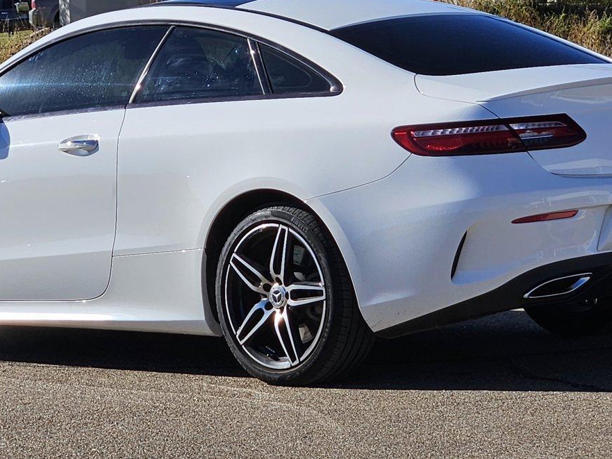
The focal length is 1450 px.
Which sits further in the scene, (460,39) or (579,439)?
(460,39)

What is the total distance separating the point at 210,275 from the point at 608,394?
5.25 feet

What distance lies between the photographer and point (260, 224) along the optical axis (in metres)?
5.54

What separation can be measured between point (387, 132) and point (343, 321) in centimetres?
73

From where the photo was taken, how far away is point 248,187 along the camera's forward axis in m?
5.53

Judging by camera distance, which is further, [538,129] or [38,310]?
[38,310]

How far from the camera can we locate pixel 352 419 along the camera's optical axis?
516cm

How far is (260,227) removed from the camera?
18.2 feet

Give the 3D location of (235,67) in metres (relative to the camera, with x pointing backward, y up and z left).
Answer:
(-5.86, 0.66, 0.28)

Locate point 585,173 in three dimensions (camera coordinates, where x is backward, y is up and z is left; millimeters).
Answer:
(-5177, 197, -990)

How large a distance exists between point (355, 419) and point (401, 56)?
141 centimetres

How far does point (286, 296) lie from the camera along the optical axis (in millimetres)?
5529

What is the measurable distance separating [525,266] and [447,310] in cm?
32

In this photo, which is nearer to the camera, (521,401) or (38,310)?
(521,401)

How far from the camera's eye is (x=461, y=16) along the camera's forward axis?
6235 mm

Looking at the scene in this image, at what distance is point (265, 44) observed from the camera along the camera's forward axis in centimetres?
580

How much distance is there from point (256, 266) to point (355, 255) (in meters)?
0.51

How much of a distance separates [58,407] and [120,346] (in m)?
1.30

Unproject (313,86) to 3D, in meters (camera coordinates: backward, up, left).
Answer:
(-5.58, 0.55, -0.03)

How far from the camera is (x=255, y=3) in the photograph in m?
6.18

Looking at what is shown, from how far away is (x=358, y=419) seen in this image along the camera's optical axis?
16.9 feet
